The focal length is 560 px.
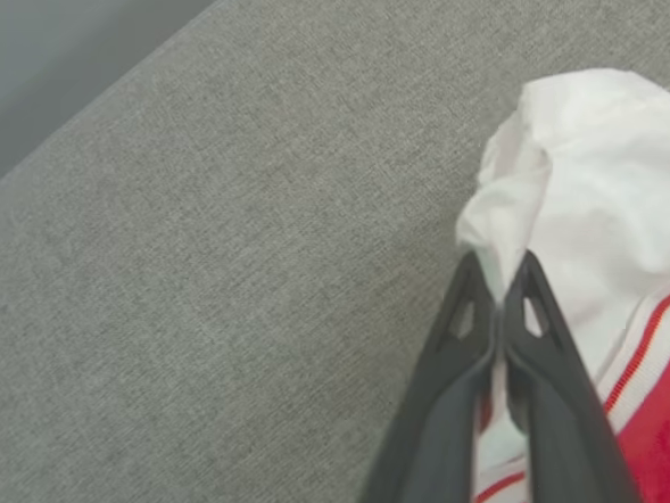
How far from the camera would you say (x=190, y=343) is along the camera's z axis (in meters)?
0.203

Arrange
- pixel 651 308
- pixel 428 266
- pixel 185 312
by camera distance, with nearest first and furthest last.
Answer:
pixel 651 308 < pixel 428 266 < pixel 185 312

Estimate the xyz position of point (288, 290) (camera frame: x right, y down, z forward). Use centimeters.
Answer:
(-1.4, 1.3, 19.5)

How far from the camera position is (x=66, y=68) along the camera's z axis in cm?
47.1

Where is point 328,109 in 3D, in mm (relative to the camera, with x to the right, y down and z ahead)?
(-2, -51, 204)

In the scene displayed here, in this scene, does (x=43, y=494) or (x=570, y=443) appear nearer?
(x=570, y=443)

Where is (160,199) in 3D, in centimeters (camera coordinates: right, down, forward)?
(-6.0, -1.9, 22.0)

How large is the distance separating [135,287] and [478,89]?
0.138m

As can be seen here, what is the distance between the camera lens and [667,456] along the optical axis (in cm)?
14.8

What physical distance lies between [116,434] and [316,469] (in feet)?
0.228

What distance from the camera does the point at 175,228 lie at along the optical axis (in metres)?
0.215

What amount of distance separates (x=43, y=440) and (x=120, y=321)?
0.153ft

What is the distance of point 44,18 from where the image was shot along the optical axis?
16.78 inches

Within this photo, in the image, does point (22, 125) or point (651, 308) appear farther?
point (22, 125)

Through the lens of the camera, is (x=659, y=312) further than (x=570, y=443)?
Yes

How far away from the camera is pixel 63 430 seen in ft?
0.701

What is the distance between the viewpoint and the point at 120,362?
211 mm

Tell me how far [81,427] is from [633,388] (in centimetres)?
18.1

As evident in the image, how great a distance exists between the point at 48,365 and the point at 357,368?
0.111 m

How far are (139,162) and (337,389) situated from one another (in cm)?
11.5

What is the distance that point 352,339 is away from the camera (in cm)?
18.5

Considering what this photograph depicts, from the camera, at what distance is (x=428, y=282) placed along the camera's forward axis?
18.0cm

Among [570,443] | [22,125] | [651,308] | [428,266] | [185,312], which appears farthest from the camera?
[22,125]
